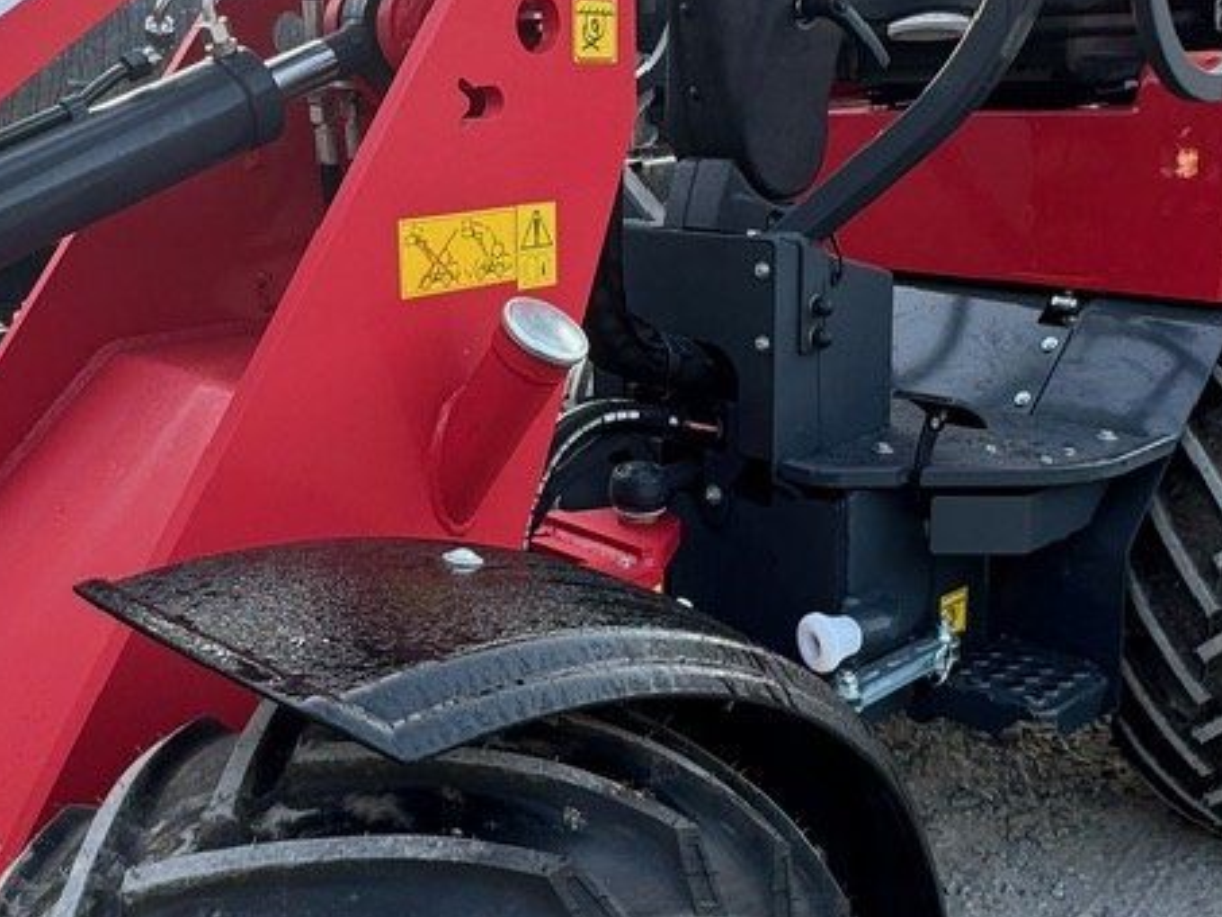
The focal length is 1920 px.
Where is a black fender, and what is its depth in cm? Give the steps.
Location: (548, 662)
Opposite edges: (79, 586), (937, 883)
Apparent size = √((937 − 79)² + (883 − 586)²) = 908 px
Actual size ≈ 56.7 cm
Distance = focal length × actual size ÷ apparent size = 1920 × 56.7 ÷ 908 = 119.9 cm
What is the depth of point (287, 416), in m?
1.374
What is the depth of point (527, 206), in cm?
148.5
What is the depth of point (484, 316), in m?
1.468
